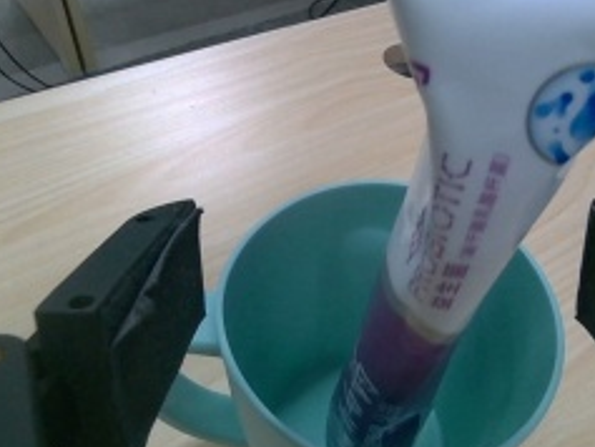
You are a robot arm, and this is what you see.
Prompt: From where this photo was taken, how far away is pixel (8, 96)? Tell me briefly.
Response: The range from the camera to pixel (8, 96) is 1.380 m.

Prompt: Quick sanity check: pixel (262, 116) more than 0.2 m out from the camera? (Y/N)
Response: Y

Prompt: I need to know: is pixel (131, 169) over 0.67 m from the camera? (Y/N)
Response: N

